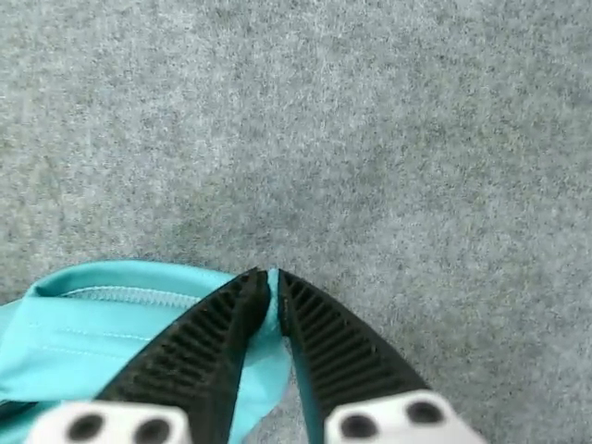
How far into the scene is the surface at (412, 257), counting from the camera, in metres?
0.212 metres

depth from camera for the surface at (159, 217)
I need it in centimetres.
20.7 centimetres

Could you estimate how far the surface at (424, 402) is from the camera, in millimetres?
78 millimetres

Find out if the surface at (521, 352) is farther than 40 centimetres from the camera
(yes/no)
no

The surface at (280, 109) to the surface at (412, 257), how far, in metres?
0.098 metres

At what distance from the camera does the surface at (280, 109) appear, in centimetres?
20.1 centimetres

